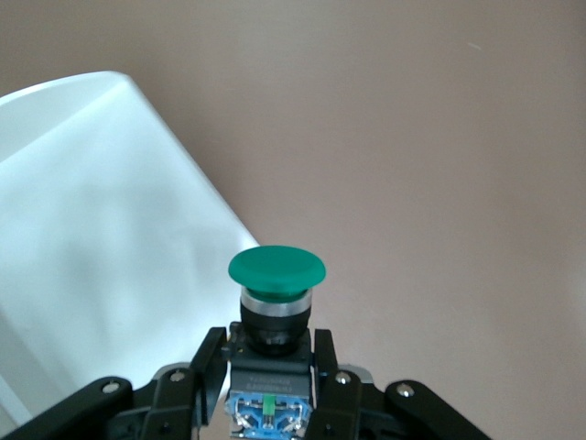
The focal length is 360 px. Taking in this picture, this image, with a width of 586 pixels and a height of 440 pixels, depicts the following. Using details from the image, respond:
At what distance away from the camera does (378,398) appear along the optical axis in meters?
0.11

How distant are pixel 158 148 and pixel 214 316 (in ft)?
0.53

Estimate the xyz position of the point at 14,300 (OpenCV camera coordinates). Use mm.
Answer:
(-241, 67, 300)

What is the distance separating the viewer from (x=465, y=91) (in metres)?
0.43

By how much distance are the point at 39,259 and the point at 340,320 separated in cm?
29.7

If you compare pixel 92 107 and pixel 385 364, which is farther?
pixel 385 364

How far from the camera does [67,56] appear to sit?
391 mm

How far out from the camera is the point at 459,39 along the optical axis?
43.8cm

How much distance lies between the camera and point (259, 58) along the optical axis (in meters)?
0.41

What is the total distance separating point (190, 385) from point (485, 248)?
401 mm

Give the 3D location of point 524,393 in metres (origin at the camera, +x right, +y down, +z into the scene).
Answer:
(0.265, 0.199, 0.406)

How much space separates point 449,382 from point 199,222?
1.078ft

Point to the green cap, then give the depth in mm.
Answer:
(276, 269), 134 mm

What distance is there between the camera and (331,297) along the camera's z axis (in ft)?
1.30

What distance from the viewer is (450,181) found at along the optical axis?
421 mm

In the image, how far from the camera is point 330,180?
407 mm

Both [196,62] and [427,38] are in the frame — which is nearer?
[196,62]

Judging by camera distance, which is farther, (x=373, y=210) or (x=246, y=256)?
(x=373, y=210)
